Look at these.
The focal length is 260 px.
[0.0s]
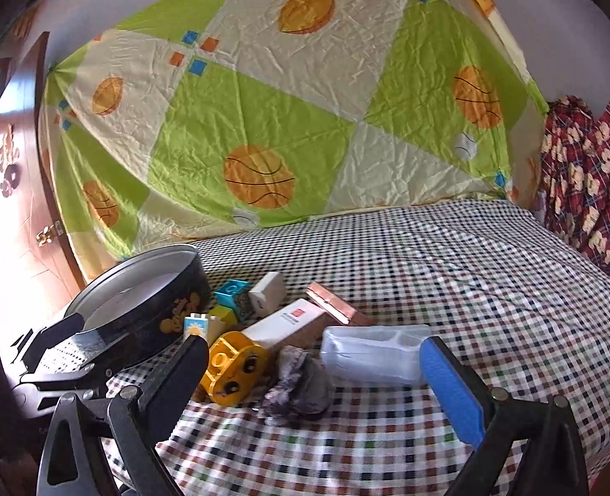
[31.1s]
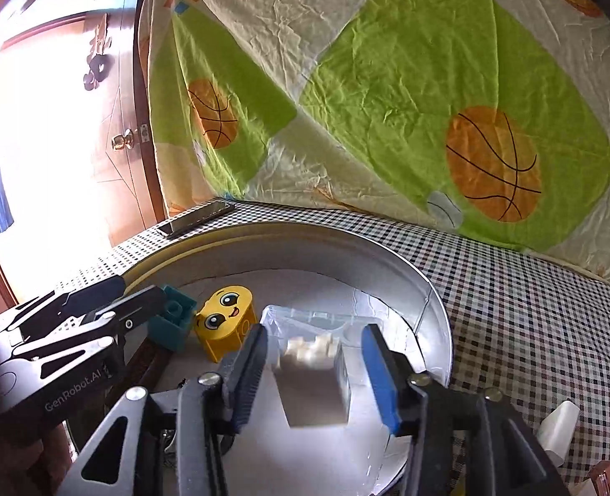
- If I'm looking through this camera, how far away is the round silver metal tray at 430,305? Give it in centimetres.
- 16.2 cm
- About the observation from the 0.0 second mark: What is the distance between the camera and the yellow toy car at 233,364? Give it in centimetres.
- 17.9 cm
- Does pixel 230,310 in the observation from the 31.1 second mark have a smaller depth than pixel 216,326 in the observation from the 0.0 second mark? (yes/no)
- Yes
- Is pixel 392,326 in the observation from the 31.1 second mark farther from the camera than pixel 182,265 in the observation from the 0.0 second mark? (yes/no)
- No
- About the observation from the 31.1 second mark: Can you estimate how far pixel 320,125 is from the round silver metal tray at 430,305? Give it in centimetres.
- 33.8 cm
